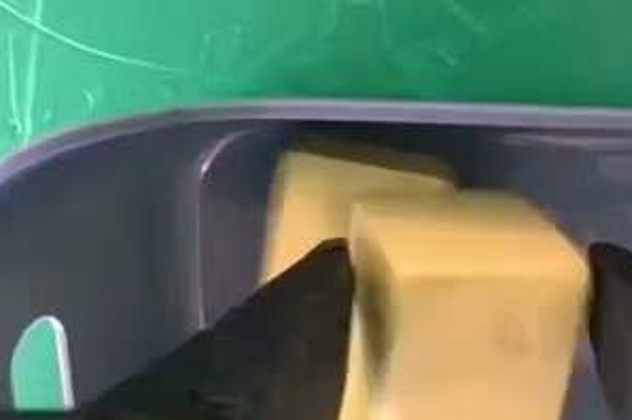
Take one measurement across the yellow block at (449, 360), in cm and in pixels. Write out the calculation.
True size ≈ 2.9 cm
Edges: (370, 357), (571, 367)
Size in pixels = √((571 - 370)² + (367 - 357)²) = 201 px
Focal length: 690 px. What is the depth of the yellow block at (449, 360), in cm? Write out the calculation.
Distance = focal length · true size / size in pixels = 690 · 2.9 / 201 = 10.0 cm
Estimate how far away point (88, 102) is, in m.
0.135
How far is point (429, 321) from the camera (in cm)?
9.3
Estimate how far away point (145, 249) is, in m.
0.132
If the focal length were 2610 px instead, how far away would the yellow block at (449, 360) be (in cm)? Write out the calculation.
Distance = focal length · true size / size in pixels = 2610 · 2.9 / 201 = 37.7 cm
